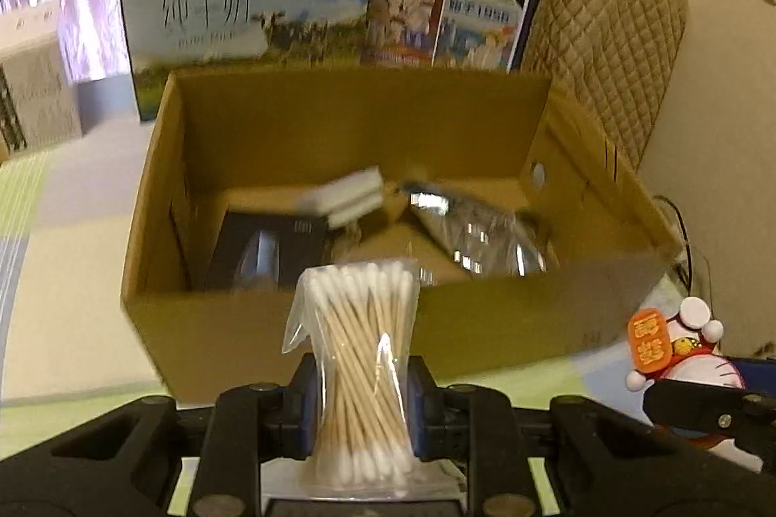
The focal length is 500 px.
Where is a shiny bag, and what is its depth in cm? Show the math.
Location: (472, 229)
Opposite edges: (458, 266), (482, 200)
Apparent size = sqrt((482 - 458)**2 + (266 - 200)**2) = 70 px
Actual size ~ 5.7 cm
Distance = focal length * actual size / apparent size = 500 * 5.7 / 70 = 40.7 cm
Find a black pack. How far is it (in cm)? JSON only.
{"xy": [266, 249], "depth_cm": 34.8}
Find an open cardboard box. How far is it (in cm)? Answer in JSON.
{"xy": [246, 315], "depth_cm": 23.3}
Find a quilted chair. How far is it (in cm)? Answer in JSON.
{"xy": [605, 23], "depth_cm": 68.9}
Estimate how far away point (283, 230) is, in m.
0.362
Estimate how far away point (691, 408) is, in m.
0.146
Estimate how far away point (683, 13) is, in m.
0.725
